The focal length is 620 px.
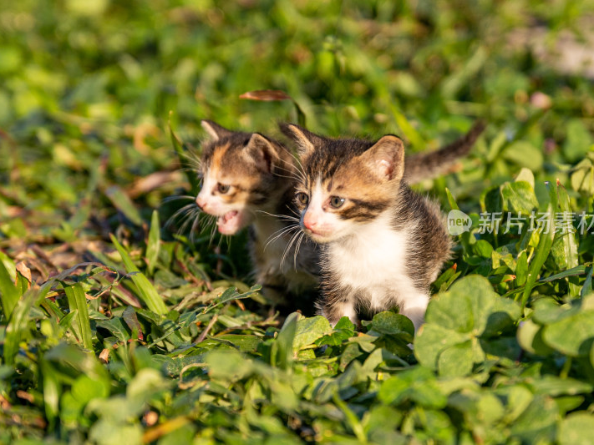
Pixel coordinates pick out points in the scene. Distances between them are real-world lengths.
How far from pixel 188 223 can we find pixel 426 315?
196 cm

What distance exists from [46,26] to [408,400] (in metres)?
6.80

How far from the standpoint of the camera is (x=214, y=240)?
3702 millimetres

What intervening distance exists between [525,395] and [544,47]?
4630mm

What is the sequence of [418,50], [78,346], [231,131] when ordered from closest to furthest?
[78,346]
[231,131]
[418,50]

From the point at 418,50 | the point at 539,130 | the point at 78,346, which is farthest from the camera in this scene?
the point at 418,50

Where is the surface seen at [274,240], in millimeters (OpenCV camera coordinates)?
(-120, 98, 3315)

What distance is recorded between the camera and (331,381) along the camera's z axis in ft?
7.15

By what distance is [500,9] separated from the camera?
5.97 metres

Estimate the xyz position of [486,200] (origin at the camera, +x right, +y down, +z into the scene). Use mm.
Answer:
(986, -113, 3238)

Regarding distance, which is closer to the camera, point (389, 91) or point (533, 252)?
point (533, 252)

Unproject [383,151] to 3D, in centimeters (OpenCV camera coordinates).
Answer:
(38, -31, 270)

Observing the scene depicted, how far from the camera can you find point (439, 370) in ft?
6.94

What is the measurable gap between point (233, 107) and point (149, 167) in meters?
1.11

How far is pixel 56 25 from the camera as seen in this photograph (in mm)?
7217

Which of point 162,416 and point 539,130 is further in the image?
point 539,130

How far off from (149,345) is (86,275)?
50 centimetres

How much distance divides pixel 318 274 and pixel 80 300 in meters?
1.18

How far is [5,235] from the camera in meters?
3.91

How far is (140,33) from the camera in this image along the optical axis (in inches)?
257

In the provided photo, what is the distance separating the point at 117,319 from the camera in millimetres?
2757

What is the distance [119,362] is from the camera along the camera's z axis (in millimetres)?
2357

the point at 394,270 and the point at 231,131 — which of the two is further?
the point at 231,131
